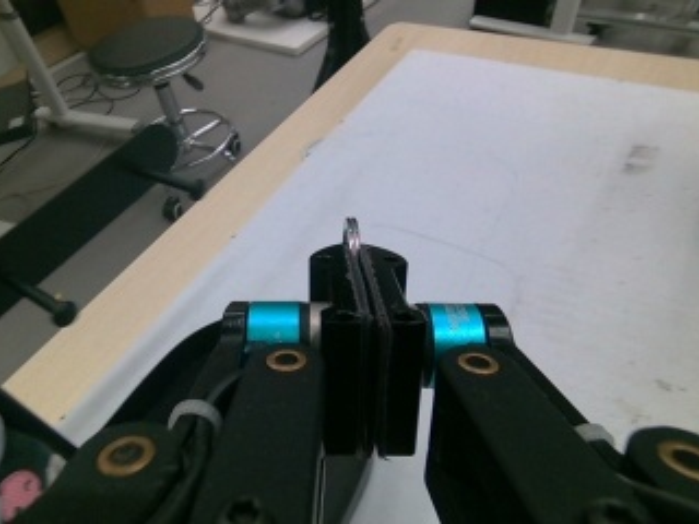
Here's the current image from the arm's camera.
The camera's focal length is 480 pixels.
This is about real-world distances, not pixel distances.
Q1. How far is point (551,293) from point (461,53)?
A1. 42.9 centimeters.

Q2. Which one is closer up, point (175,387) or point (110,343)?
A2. Point (175,387).

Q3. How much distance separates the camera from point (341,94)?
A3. 61.4 centimeters.

